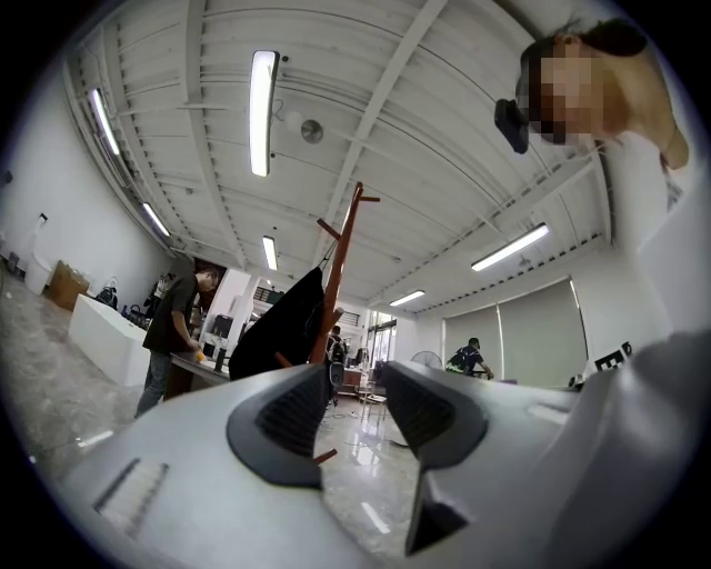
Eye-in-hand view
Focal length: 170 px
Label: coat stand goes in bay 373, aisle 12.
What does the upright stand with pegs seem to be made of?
It seems to be made of wood.
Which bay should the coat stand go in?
The coat stand should go in bay 373.
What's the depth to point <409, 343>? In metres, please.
The depth is 5.26 meters.
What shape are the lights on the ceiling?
Long, thin rectangles
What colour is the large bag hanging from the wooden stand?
The hanging bag is black.
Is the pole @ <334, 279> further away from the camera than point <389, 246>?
No.
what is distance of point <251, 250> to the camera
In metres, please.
Depth: 3.50 meters.
